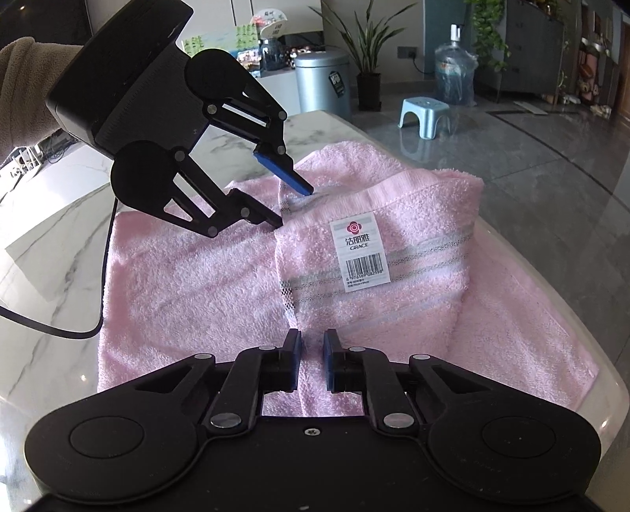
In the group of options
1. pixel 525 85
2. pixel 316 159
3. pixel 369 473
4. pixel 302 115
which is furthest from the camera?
pixel 525 85

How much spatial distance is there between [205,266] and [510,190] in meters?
1.118

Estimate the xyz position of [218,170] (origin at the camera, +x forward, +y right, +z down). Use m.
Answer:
(0.350, -0.122, -0.123)

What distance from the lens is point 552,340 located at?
0.159 m

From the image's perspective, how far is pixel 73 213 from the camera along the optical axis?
345 mm

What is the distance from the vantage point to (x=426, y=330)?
0.162 metres

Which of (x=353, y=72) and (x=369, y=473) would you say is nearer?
(x=369, y=473)

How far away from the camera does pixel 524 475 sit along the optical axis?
33 mm

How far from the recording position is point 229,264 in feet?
0.750

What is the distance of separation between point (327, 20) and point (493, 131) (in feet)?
3.546

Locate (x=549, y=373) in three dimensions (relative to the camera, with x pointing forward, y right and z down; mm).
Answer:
(144, 162, 73)

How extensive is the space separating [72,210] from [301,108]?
1.093m

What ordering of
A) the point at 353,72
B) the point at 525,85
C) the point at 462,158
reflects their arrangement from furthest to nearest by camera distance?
the point at 525,85, the point at 353,72, the point at 462,158

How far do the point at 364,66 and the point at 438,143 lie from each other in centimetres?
60.5

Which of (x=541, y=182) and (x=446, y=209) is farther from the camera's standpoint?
(x=541, y=182)

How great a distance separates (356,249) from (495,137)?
1545 mm

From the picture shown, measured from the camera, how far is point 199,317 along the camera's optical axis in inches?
7.93

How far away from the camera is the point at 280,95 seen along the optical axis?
1.194 meters

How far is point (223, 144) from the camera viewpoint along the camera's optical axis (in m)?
0.402

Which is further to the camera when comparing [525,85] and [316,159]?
[525,85]

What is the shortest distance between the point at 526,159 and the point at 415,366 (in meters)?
1.493

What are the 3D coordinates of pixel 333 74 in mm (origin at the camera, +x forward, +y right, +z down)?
(1003, 78, -773)

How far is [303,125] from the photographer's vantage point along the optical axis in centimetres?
42.0
